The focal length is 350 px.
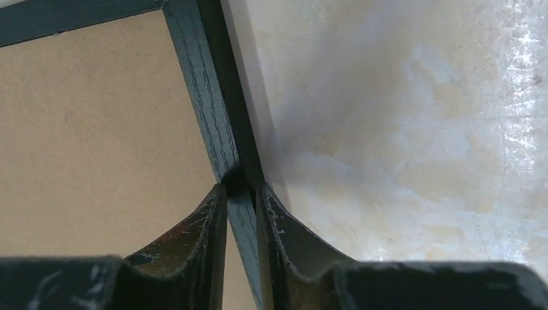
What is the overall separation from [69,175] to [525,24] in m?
0.224

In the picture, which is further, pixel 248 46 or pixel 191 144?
pixel 191 144

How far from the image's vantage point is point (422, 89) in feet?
0.382

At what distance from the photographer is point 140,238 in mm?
210

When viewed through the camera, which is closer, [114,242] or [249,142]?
[249,142]

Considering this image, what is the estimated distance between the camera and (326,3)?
113 mm

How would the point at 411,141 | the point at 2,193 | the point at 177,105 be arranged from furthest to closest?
the point at 2,193
the point at 177,105
the point at 411,141

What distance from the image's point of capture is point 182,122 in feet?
0.496

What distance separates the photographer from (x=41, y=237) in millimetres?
255

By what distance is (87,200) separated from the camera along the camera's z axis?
209 mm

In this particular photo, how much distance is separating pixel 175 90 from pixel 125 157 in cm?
5.6

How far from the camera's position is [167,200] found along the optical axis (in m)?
0.181

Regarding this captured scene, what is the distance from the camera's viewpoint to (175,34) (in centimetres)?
12.8

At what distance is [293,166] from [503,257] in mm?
86

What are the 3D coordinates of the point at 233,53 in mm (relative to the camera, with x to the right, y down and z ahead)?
(-16, -39, 132)

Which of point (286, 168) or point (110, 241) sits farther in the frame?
point (110, 241)

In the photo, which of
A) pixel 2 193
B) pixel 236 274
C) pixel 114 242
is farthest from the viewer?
pixel 2 193

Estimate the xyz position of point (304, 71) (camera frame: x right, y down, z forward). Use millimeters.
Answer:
(11, -30, 127)

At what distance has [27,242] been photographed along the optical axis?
0.269 m

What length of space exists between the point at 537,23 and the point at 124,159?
0.568ft

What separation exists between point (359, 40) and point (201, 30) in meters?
0.054

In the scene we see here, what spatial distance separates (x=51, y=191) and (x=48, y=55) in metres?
0.099

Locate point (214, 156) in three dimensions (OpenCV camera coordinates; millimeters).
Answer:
(-26, 0, 151)
